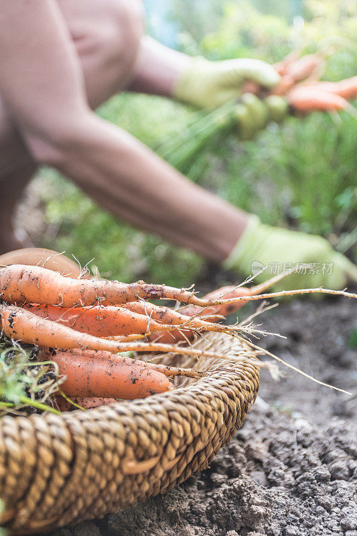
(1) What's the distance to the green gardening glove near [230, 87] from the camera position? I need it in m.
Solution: 1.048
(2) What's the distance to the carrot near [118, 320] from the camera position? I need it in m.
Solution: 0.625
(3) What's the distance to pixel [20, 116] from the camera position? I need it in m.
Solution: 0.708
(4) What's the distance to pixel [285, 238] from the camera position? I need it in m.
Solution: 0.989
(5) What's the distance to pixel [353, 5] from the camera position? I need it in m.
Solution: 1.111
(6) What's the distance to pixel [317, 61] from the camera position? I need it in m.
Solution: 1.054
